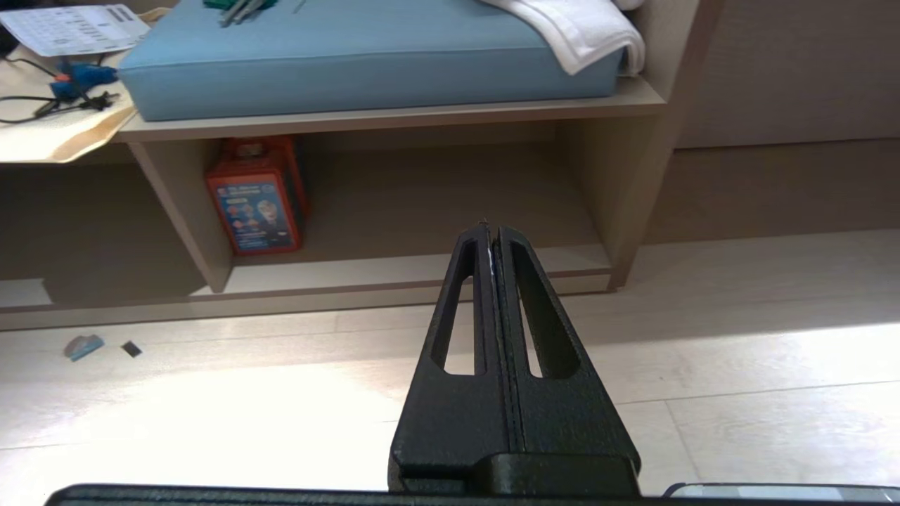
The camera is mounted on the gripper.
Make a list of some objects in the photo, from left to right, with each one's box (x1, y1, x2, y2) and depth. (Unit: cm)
1. white printed paper: [0, 4, 150, 57], 85.8 cm
2. black cable: [0, 92, 116, 124], 69.2 cm
3. blue tool: [50, 58, 118, 103], 72.5 cm
4. blue cushion: [120, 0, 622, 121], 63.6 cm
5. red box: [206, 150, 302, 255], 88.2 cm

